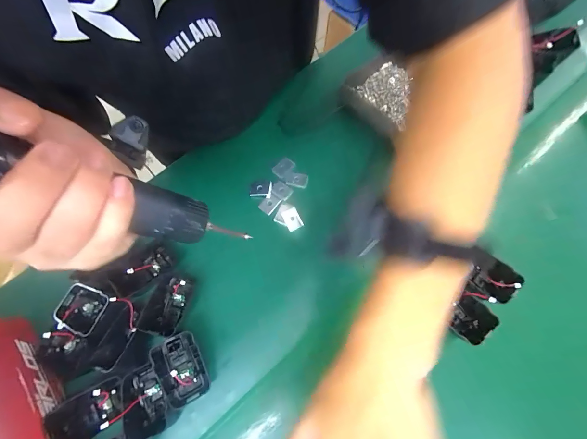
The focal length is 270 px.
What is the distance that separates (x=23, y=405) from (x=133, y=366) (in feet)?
0.301

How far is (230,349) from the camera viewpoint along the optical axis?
0.329 metres

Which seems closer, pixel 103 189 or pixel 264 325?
pixel 103 189

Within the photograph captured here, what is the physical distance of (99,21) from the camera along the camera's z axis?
0.644 ft

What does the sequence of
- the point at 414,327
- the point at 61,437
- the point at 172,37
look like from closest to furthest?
1. the point at 414,327
2. the point at 172,37
3. the point at 61,437

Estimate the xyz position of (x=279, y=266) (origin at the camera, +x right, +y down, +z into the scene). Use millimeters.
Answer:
(-19, 65, 376)

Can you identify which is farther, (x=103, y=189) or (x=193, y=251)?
(x=193, y=251)

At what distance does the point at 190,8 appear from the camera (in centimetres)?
22.4

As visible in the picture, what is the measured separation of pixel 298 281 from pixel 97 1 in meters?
0.326

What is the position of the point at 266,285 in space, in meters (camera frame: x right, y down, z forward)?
(-0.037, 0.090, 0.369)

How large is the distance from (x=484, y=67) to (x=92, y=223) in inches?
9.71

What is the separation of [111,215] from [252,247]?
23.6 cm

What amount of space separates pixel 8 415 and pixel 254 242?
28.0cm

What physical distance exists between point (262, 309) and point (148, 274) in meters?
0.149

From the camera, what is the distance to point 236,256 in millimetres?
373

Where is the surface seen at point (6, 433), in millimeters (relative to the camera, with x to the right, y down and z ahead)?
(-243, 182, 230)

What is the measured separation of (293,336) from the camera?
345mm

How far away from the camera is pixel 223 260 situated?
36.6cm

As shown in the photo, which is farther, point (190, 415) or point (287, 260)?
point (287, 260)

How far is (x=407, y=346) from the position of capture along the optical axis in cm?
19.0

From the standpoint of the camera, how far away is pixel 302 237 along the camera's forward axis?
37.5 centimetres

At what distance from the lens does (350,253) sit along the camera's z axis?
34.8cm

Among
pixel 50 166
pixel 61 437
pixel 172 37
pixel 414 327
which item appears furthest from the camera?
pixel 61 437
